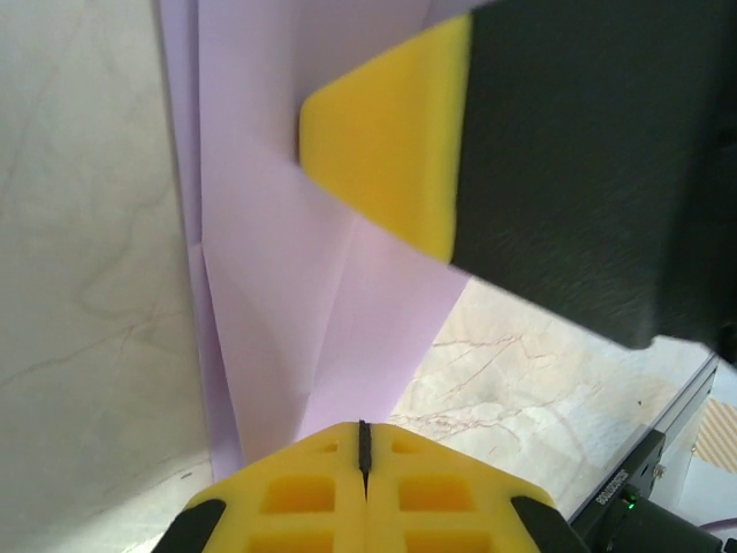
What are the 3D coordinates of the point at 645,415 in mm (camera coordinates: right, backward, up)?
(226, -357, -109)

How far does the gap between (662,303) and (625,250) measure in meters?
0.01

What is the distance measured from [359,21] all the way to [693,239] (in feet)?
0.24

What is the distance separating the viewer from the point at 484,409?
174mm

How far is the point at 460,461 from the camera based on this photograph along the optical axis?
0.07 metres

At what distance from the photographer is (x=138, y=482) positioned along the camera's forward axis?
88 mm

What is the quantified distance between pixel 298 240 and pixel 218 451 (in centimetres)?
4.9

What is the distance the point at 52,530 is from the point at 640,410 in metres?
0.38

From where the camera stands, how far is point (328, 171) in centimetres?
8.4

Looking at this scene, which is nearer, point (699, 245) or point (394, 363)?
point (699, 245)

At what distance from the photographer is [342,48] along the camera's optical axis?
93 millimetres

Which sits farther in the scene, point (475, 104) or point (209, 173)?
point (209, 173)

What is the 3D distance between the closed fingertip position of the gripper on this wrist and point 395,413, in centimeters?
4.6

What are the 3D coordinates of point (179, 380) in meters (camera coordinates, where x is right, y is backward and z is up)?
(-0.036, -0.088, -0.020)

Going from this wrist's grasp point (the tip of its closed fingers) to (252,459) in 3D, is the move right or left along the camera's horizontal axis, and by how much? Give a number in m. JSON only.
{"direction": "left", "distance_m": 0.026}

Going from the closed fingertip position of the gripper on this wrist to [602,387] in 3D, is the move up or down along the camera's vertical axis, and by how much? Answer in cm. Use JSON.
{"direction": "down", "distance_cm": 3.0}

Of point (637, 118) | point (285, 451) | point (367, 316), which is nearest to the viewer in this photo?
point (637, 118)

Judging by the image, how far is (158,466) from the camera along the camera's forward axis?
90 millimetres

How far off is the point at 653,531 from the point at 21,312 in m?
0.38

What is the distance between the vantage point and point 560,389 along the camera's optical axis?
0.22m

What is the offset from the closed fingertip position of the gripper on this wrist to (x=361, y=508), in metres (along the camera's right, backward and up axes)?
(-0.001, 0.031, 0.004)

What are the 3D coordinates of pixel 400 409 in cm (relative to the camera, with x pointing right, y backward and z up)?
(1.2, -13.9, -4.0)

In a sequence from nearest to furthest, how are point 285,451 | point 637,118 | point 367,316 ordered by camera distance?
point 637,118 → point 285,451 → point 367,316

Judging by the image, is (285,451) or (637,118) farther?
(285,451)

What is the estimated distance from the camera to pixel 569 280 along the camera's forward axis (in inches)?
2.56

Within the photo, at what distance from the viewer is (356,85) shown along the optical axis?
7.4cm

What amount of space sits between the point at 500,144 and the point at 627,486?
1.200 ft
